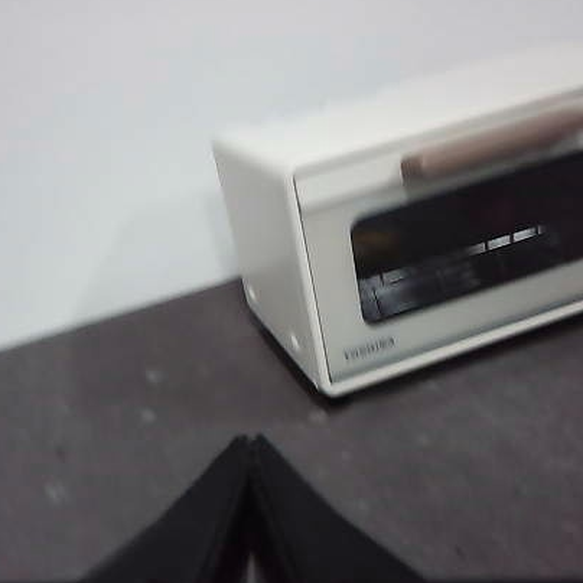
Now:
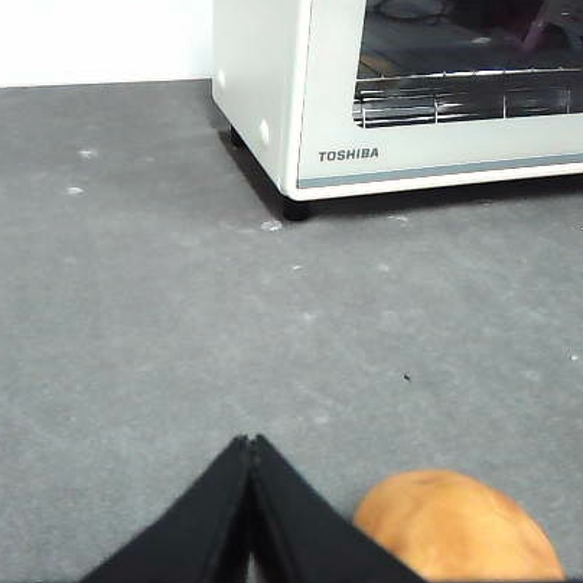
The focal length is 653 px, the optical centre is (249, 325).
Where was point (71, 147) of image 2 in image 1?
[139, 374]
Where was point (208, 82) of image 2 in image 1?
[240, 285]
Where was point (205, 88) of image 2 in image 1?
[239, 290]
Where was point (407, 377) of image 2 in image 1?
[460, 552]
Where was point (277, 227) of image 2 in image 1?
[323, 416]
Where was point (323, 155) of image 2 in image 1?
[348, 353]
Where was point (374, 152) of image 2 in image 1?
[390, 341]
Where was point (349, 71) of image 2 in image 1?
[351, 284]
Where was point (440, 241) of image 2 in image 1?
[469, 402]
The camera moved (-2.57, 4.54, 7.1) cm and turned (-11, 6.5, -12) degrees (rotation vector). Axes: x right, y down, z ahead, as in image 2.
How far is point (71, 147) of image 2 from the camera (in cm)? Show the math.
Match in image 1: (139, 374)
Lens distortion: small
Without the rotation = (139, 374) rotated by (11, -6.5, 12) degrees = (65, 216)
Disparity in y = 216 - 147 = 69 px
Pixels from centre = 216 - 325 = -109 px
Depth = (focal length × move down - pixels from centre × move ahead) / disparity = (653 × 4.54 - (-109) × 7.1) / 69 = (2964.62 - (-773.9)) / 69 = 3738.52 / 69 = 54.2 cm
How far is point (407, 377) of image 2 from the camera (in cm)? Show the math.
Match in image 1: (460, 552)
Lens distortion: small
Without the rotation = (460, 552) rotated by (11, -6.5, 12) degrees = (338, 444)
Disparity in x = 338 - 407 = -69 px
Pixels from centre = 338 - 249 = 89 px
Depth = (focal length × move right - pixels from centre × move ahead) / disparity = (653 × (-2.57) - 89 × 7.1) / (-69) = (-1678.21 - 631.9) / (-69) = -2310.11 / (-69) = 33.5 cm
